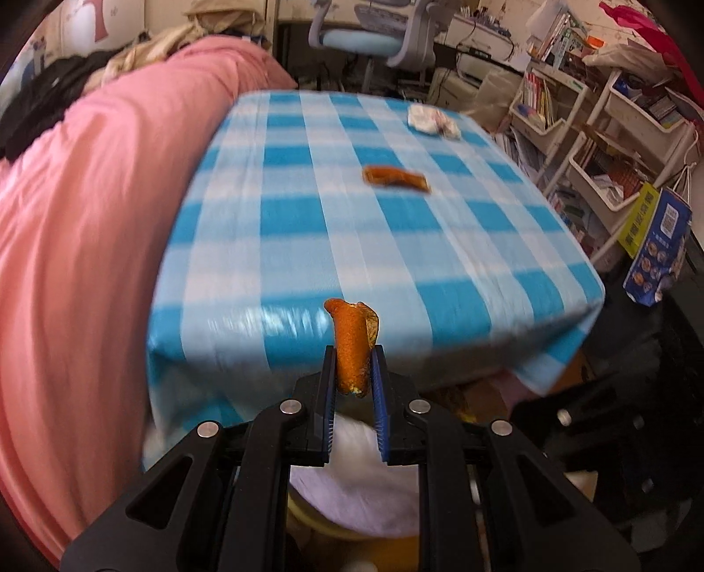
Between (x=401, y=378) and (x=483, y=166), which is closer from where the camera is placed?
(x=401, y=378)

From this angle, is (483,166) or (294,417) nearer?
(294,417)

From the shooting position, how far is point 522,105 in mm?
710

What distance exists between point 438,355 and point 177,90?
0.521 m

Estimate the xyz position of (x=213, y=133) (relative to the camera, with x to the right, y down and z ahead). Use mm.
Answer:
(-192, -214, 300)

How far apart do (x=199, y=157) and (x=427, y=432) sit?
348mm

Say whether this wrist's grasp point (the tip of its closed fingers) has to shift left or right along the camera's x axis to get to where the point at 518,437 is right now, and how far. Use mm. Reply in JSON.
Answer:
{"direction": "right", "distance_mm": 47}

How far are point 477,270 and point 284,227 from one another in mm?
170

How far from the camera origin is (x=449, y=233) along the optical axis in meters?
0.245

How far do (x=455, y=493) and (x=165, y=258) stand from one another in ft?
0.748

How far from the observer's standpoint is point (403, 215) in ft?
0.818

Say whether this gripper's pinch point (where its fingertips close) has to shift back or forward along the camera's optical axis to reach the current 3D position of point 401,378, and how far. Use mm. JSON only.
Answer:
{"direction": "back", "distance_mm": 36}

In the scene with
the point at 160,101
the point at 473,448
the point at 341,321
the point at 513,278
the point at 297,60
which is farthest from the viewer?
the point at 297,60

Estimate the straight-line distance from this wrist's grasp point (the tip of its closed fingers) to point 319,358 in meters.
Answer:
0.043

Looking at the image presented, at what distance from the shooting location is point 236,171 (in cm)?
25.1

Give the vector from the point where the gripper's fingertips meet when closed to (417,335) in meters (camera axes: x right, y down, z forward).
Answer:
(0.046, -0.001, 0.049)

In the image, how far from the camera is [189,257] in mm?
183

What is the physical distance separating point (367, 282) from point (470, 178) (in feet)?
0.795

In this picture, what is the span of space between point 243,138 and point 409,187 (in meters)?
0.220

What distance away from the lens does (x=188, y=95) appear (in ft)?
0.950

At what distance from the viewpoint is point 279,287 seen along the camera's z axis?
0.181m

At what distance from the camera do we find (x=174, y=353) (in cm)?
14.5

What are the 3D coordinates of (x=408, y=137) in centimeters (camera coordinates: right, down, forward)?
(8.9, -22.4, 36.0)

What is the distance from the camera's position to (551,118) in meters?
0.629

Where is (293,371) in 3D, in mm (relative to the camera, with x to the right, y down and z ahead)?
(-37, 56, 170)

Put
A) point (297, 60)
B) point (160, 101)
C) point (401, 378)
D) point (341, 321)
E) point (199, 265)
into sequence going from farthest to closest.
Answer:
point (297, 60) > point (160, 101) > point (199, 265) > point (341, 321) > point (401, 378)
